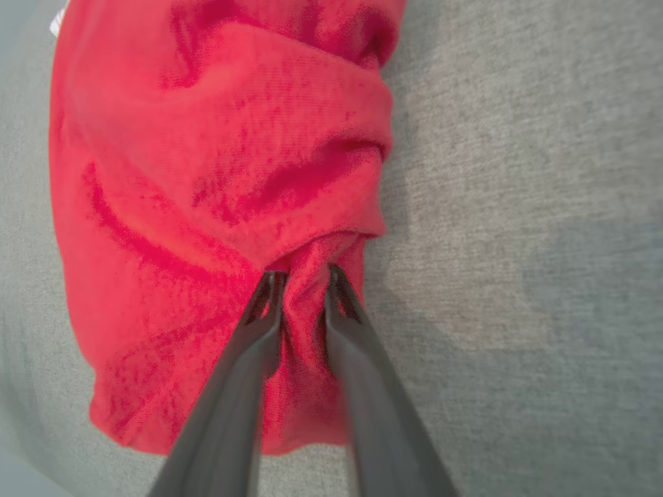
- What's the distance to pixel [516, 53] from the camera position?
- The depth is 9.5 cm.
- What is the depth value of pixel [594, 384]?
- That's 8.8 cm.
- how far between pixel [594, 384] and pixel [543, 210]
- The distance is about 4.4 cm.
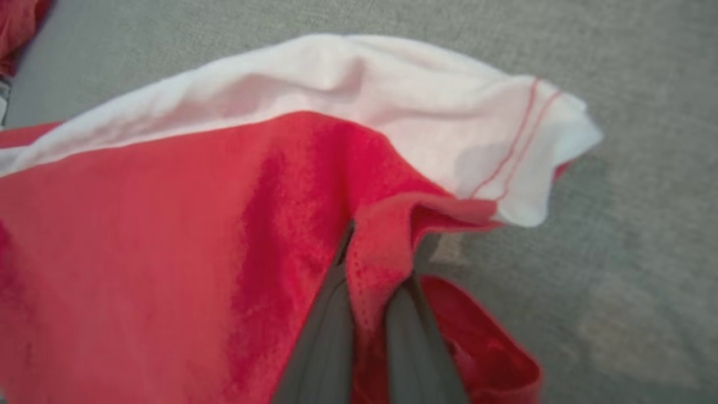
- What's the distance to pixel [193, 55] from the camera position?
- The depth is 18.1 cm.
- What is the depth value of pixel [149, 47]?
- That's 20.8 cm.
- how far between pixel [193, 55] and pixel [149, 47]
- The distance is about 6.3 cm.
